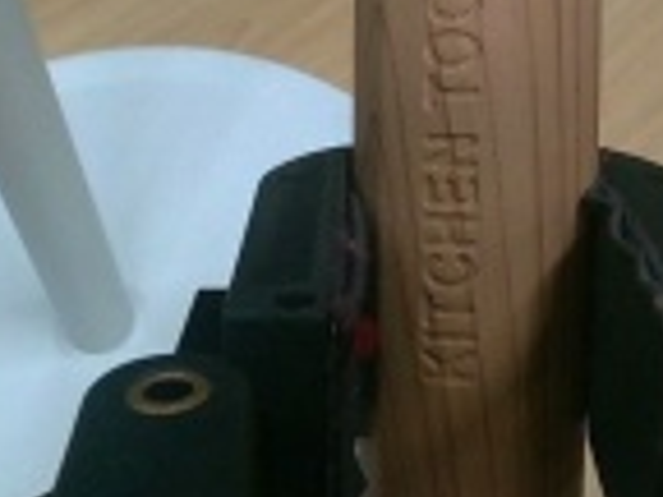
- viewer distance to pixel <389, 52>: 3.7 inches
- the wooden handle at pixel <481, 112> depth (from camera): 3.6 inches
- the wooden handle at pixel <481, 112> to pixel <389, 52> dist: 0.4 inches
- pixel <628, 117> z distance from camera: 12.7 inches
